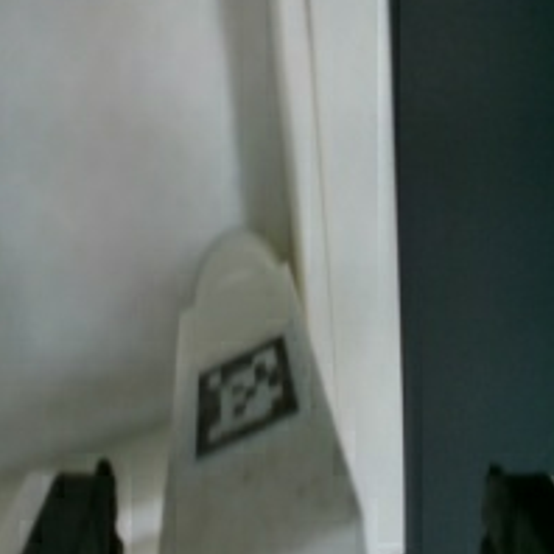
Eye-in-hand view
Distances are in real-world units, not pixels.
<question>How far does the point at (331,194) sit from the point at (477,359)?</question>
<answer>About 86mm apart.</answer>
<question>How far does the point at (163,283) sit from the point at (90,121)?</question>
<answer>About 35mm apart.</answer>
<question>How far does the point at (415,88) sit from the point at (381,188)?</question>
<answer>About 39mm apart.</answer>
<question>depth from camera for the point at (381,188)</question>
<answer>Maybe 123mm.</answer>
